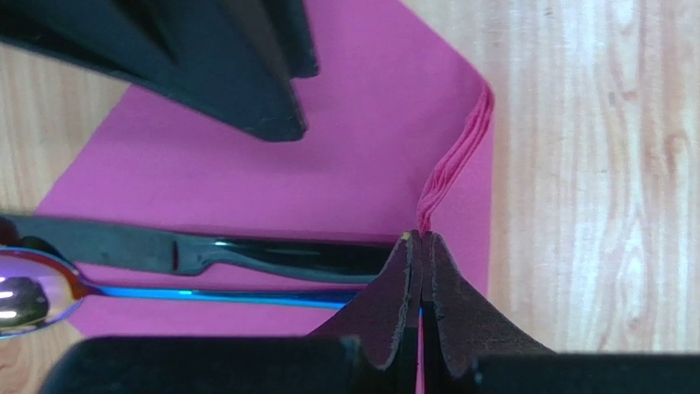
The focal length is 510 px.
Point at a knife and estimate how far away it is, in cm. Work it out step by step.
Position in the image: (115, 245)
Opposite edges: (165, 272), (168, 230)
Size in pixels = sqrt((168 - 165)^2 + (272 - 230)^2) = 42 px
Physical size: about 1.8 cm
Distance = focal length * physical size / size in pixels = 510 * 1.8 / 42 = 21.9 cm
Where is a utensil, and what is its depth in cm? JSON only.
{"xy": [3, 291], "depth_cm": 20.2}
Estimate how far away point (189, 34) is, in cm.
12.0
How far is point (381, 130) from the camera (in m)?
0.208
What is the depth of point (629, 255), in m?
0.206
